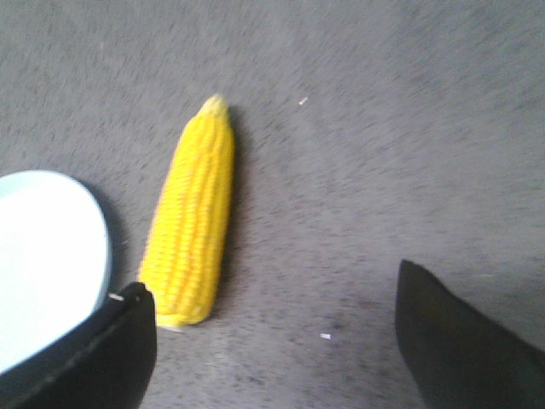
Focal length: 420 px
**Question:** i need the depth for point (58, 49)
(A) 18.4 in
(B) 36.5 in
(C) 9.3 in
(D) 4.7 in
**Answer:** A

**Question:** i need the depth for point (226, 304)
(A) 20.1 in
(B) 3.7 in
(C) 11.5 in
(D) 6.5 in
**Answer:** C

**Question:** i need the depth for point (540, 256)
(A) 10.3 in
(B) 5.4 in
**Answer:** A

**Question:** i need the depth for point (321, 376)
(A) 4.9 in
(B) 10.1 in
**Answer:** B

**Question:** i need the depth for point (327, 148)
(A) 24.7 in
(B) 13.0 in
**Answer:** B

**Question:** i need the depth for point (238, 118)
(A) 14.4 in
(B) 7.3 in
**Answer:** A

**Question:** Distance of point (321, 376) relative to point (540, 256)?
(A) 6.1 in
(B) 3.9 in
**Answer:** A

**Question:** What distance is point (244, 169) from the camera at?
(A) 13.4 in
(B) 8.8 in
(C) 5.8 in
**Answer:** A

